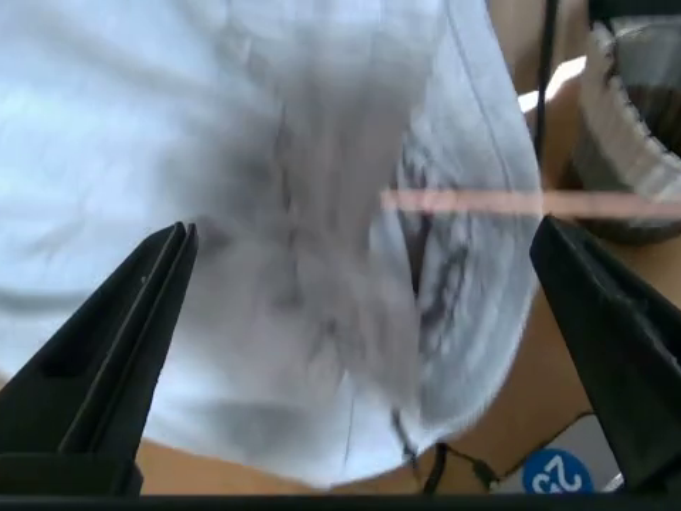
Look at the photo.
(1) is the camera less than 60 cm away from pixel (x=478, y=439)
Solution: no
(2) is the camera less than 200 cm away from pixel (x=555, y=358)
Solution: yes
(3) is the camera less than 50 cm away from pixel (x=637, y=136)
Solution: no
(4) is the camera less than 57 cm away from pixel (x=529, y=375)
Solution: no
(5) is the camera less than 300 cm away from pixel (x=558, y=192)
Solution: yes
